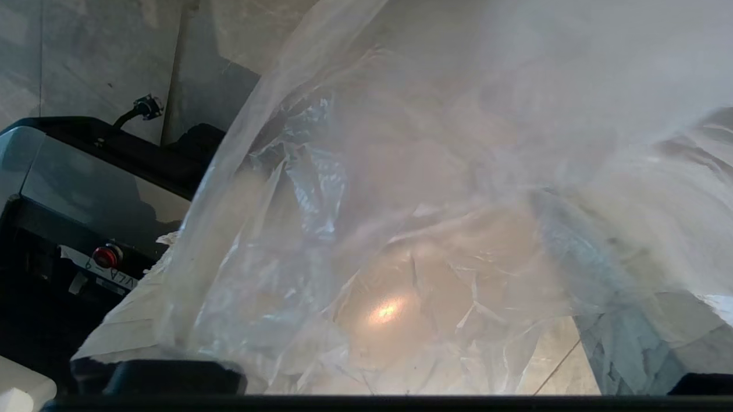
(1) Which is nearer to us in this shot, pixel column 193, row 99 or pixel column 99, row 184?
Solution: pixel column 99, row 184
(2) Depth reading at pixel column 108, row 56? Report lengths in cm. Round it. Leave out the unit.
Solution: 62
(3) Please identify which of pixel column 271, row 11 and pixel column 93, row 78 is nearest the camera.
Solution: pixel column 271, row 11
